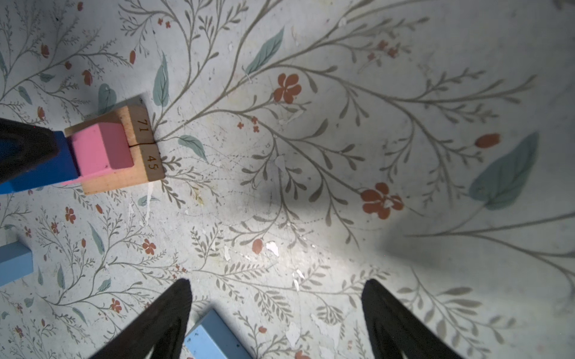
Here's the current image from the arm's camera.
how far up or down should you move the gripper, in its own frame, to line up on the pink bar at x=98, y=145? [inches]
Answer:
1.8 inches up
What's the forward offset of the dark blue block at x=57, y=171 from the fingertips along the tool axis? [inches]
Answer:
~2.2 inches
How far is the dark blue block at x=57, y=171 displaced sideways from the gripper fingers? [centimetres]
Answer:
13.8 centimetres to the left
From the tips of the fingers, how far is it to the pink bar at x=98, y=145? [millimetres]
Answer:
~134 millimetres
